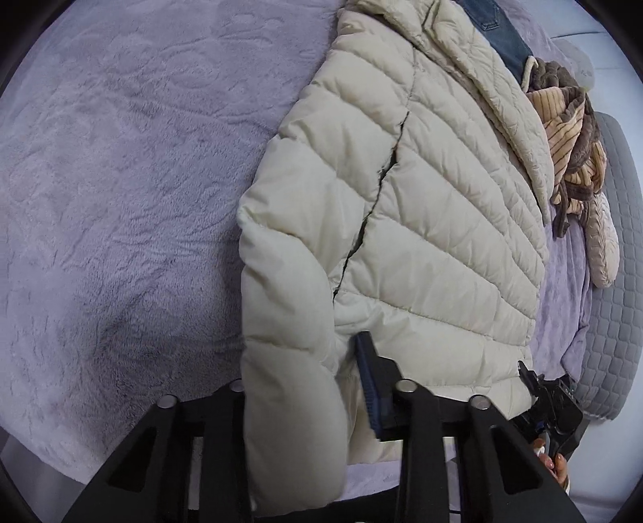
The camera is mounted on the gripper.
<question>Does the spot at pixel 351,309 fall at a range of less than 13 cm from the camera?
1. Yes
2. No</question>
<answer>1. Yes</answer>
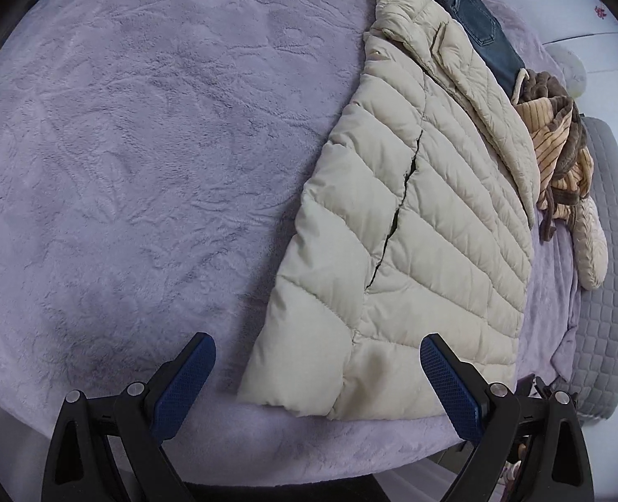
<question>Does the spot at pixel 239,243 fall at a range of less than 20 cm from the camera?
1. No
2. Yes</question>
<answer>2. Yes</answer>
